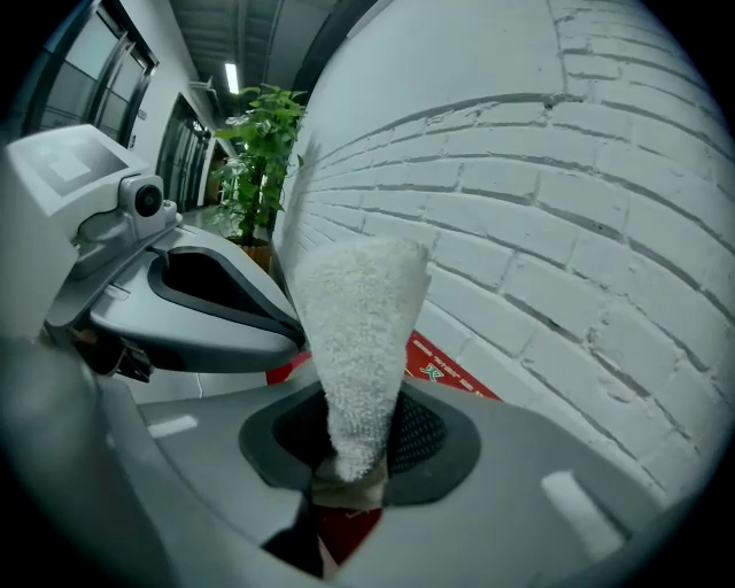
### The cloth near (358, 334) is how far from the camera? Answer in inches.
About 2.7 inches from the camera.

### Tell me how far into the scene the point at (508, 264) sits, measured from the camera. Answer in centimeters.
It's roughly 18.6 centimeters from the lens.

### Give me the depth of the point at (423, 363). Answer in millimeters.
Roughly 174 millimeters.

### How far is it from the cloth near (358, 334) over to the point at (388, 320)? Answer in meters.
0.014 meters or so.

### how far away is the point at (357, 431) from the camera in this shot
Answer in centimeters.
The camera is 6.1 centimeters from the point at (357, 431).

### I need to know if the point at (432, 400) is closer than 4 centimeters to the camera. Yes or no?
no

